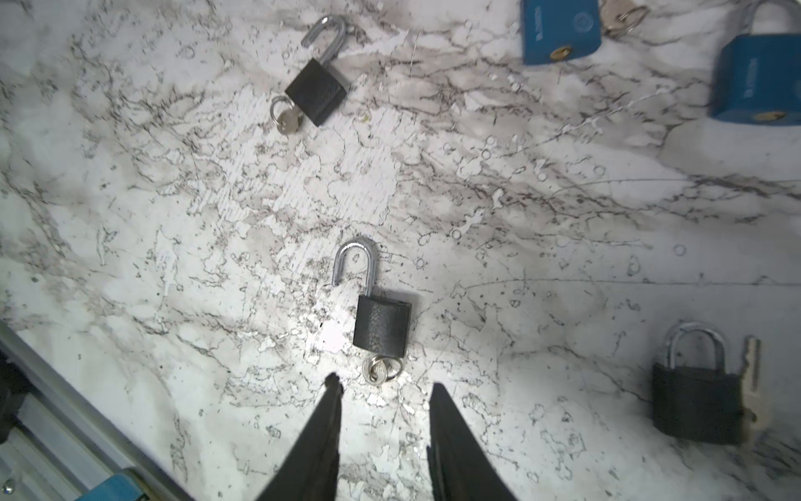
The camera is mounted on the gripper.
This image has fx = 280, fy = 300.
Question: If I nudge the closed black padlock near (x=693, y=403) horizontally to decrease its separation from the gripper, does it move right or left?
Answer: Left.

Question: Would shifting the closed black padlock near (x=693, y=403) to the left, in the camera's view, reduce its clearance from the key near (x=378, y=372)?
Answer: Yes.

